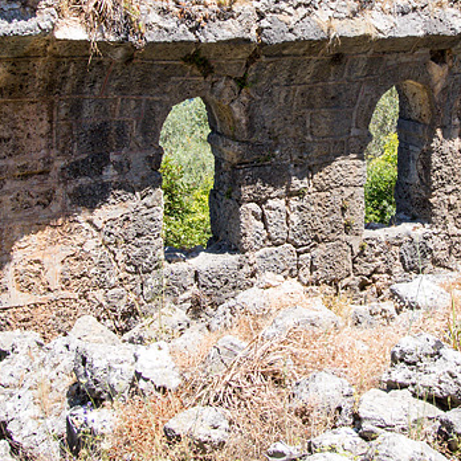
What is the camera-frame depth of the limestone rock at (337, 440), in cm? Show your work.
Opposite edges: (308, 440), (368, 446)
Real size parallel to the image plane ≈ 34.1 cm
Size in the image = √((368 - 308)² + (446 - 440)²) = 60 px
Focal length ≈ 810 px
Distance from the camera = focal length × real size / size in the image = 810 × 34.1 / 60 = 460.4 cm
